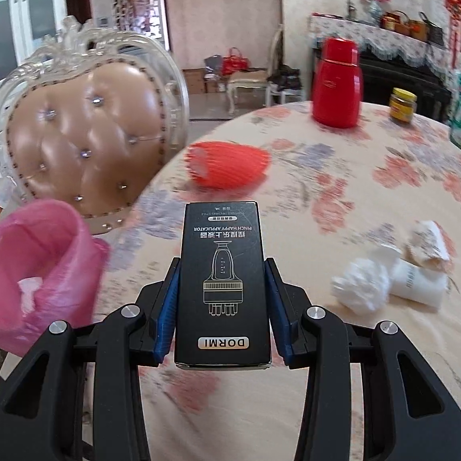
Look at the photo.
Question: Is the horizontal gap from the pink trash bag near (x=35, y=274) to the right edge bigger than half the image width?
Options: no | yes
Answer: yes

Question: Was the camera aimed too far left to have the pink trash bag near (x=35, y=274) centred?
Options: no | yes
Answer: no

